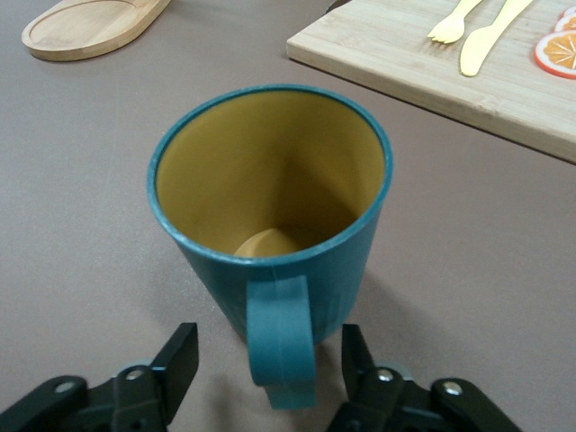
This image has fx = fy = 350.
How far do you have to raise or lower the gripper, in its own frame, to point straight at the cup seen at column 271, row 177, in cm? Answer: 8.2 up
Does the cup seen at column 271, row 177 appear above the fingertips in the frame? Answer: yes
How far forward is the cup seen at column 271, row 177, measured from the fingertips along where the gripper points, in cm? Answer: 2.3
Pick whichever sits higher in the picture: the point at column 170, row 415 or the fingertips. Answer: the fingertips
